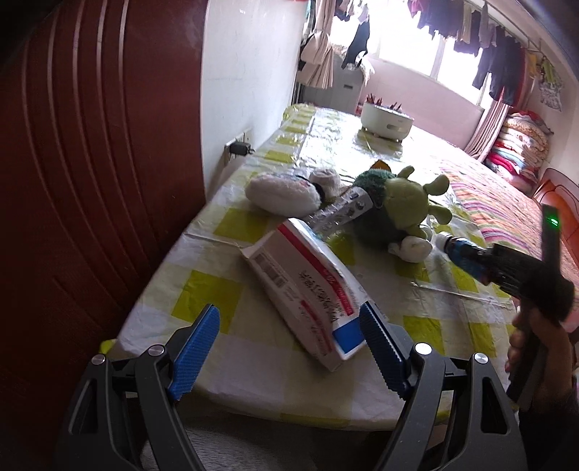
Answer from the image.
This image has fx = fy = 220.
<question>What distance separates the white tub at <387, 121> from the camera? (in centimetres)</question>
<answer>65.8 centimetres</answer>
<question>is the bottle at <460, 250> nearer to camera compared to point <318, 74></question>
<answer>yes</answer>
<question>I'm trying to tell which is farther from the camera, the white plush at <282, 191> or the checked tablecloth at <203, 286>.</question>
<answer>the white plush</answer>
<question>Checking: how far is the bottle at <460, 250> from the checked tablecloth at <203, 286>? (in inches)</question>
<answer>12.0 inches</answer>
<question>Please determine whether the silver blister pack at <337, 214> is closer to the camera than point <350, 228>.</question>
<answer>yes</answer>
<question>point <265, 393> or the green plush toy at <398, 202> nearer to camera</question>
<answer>point <265, 393></answer>
